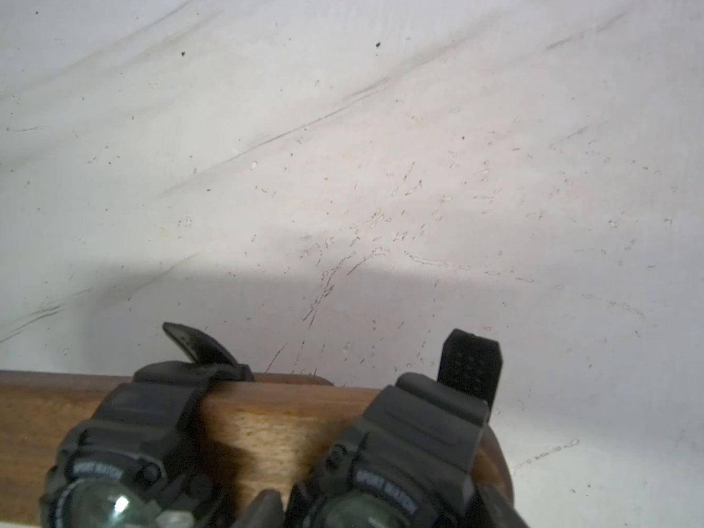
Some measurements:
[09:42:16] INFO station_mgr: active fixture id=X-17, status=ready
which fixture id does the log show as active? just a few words X-17
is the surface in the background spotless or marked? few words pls Marked with specks and streaks
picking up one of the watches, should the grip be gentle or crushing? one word Gentle
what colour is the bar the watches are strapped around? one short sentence The bar is brown.
